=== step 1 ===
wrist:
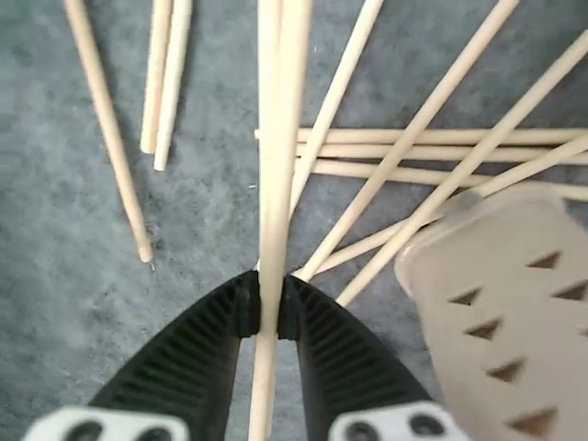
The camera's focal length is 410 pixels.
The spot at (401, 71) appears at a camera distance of 0.157 meters.
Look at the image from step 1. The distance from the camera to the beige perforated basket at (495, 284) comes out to 0.138 meters.
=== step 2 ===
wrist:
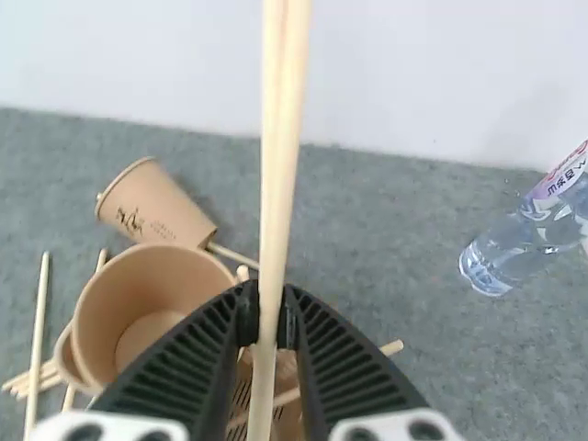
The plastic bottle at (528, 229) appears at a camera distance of 0.403 meters.
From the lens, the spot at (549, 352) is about 0.422 meters away.
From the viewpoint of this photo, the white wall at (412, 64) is 0.490 meters away.
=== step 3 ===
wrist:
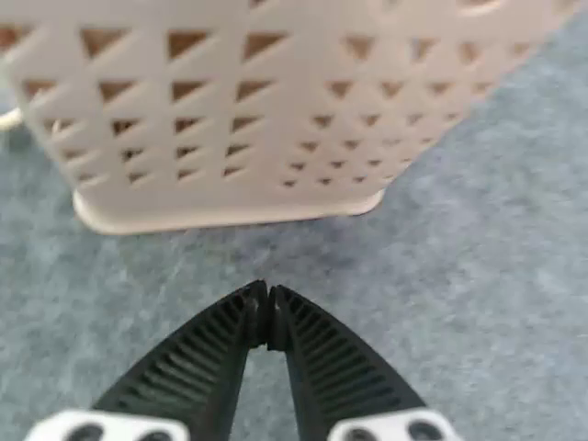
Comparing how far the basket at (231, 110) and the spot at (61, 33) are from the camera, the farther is the basket at (231, 110).
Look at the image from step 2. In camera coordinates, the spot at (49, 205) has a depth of 0.409 meters.
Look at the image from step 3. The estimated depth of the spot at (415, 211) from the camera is 0.207 meters.
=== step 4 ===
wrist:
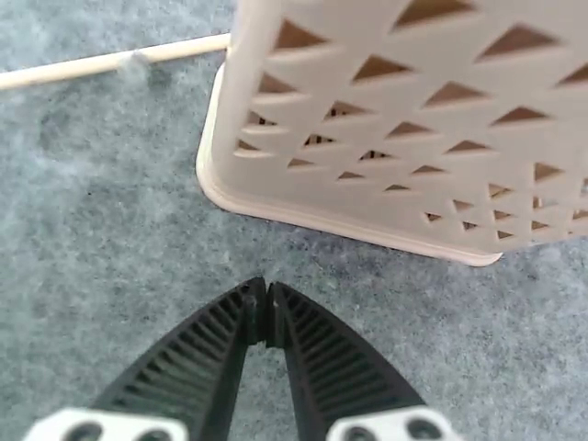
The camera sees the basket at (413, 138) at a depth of 0.098 meters.
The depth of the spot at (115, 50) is 0.163 meters.
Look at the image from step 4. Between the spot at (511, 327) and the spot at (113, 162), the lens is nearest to the spot at (113, 162).
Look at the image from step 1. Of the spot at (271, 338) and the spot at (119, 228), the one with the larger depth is the spot at (119, 228).
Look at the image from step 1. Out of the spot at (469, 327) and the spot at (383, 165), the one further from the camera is the spot at (383, 165).
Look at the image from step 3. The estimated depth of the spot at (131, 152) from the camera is 0.127 meters.
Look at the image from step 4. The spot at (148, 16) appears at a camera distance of 0.171 meters.
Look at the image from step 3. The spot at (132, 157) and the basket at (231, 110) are 0.037 meters apart.
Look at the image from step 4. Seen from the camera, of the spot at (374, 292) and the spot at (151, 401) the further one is the spot at (374, 292).
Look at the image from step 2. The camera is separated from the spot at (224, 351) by 0.098 meters.
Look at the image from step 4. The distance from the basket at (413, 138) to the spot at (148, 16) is 0.132 meters.
